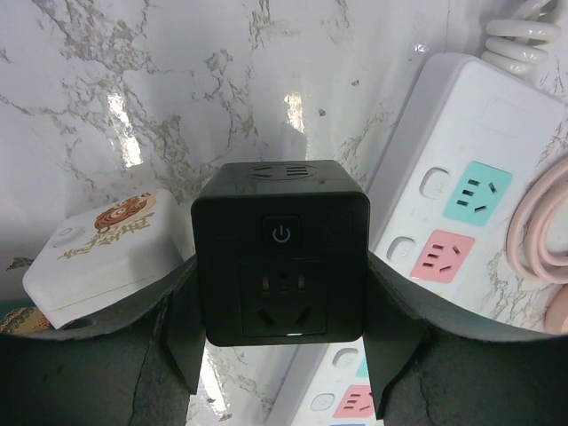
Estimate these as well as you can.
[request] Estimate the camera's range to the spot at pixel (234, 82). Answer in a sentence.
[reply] The estimated depth of the spot at pixel (234, 82) from the camera is 16.6 centimeters.
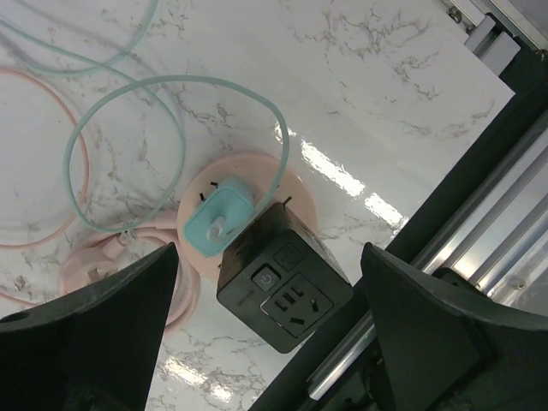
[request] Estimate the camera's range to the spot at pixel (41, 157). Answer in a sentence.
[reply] The estimated depth of the spot at pixel (41, 157) from the camera is 24.8 centimeters.
